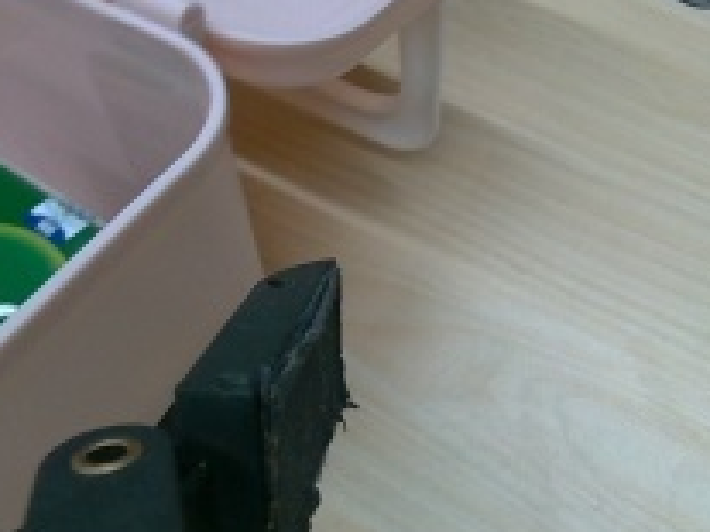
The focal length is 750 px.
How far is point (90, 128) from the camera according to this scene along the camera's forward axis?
21.0cm

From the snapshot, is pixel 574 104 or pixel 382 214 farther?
pixel 574 104

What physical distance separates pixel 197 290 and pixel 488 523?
0.396ft

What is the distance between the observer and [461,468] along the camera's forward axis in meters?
0.240

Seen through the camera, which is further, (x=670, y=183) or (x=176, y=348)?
(x=670, y=183)

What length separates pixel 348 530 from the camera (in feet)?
0.763

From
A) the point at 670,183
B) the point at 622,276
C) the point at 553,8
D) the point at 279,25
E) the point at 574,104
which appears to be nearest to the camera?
the point at 279,25

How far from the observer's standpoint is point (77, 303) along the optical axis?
0.142 m

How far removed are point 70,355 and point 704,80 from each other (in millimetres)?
303

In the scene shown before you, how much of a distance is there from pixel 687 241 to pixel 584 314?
2.24 inches

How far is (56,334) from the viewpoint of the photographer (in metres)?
0.141

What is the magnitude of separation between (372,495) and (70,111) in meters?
0.142

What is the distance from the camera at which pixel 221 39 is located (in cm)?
17.8

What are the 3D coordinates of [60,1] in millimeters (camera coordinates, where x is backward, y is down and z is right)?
(-182, -60, -66)

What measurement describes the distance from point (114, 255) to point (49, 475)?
81 mm

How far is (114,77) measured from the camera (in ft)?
0.620

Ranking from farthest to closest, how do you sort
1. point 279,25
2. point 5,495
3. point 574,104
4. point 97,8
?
1. point 574,104
2. point 279,25
3. point 97,8
4. point 5,495

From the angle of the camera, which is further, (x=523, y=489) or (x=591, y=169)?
(x=591, y=169)

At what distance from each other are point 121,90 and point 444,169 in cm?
15.2

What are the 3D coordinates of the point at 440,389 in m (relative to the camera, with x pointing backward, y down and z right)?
(-0.256, 0.043, 0.030)

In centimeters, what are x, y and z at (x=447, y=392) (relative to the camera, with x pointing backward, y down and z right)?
(-25.5, 4.4, 3.2)

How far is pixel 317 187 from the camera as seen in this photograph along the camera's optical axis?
308 millimetres

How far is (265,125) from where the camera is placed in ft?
1.078
